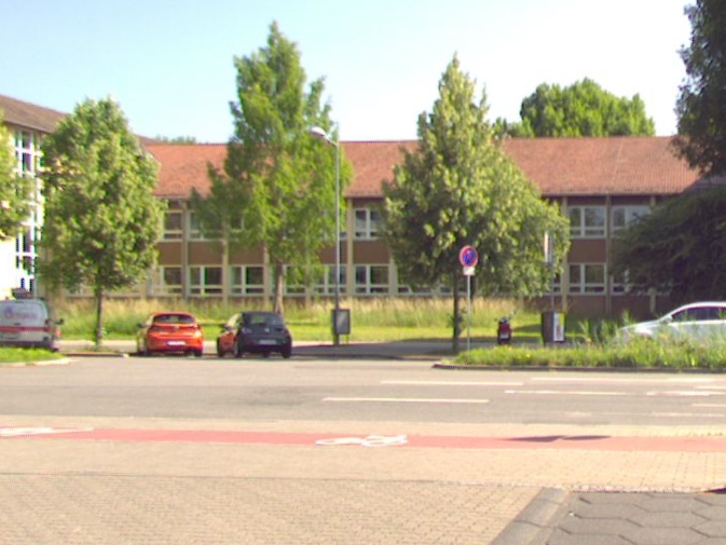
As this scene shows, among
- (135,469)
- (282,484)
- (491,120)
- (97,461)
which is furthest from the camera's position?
(491,120)

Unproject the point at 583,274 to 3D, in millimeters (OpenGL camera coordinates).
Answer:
(14030, -71, -67430)

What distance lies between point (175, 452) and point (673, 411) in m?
8.71

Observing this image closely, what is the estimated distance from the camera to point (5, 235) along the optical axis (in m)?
30.1

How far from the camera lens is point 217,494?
8993 millimetres

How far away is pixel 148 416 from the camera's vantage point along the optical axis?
761 inches

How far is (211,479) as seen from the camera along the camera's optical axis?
397 inches

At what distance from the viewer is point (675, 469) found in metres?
10.0

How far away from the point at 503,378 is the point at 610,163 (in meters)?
55.8

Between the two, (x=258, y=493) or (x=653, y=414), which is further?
(x=653, y=414)

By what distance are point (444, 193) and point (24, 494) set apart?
22.9m

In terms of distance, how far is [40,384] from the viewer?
1050 inches

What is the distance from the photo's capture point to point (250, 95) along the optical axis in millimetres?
54307

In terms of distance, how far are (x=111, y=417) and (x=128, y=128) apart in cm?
4569

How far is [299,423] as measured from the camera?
57.9ft

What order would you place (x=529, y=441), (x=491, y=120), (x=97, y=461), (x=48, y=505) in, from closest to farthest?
(x=48, y=505)
(x=97, y=461)
(x=529, y=441)
(x=491, y=120)

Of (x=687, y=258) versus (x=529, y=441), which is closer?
(x=529, y=441)

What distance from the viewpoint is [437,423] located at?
56.0ft

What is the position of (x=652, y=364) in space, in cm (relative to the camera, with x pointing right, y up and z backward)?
(652, -202, -2359)

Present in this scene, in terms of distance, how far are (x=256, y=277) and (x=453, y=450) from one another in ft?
202

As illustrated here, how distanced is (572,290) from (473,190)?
4225cm

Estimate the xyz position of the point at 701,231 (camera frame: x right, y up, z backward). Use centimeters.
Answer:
(1460, 178, -4488)

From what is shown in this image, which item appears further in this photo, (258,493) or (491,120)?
(491,120)
